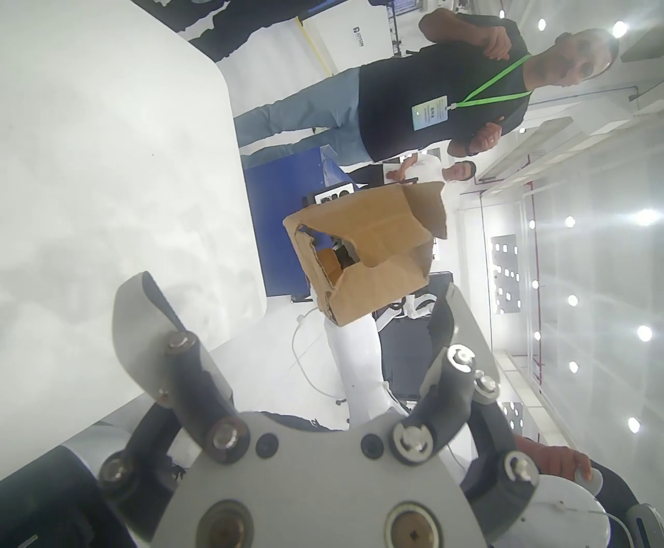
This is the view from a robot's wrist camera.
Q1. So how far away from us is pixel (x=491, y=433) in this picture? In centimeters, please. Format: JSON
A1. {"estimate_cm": 7}

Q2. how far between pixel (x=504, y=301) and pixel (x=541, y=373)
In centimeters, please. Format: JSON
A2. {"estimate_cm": 182}

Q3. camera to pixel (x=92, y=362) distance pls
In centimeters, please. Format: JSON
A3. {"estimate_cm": 28}

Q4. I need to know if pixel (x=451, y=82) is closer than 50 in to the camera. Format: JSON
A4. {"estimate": true}

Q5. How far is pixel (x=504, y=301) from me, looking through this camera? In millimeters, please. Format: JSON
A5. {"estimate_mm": 6137}

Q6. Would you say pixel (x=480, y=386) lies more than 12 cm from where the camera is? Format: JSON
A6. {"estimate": false}

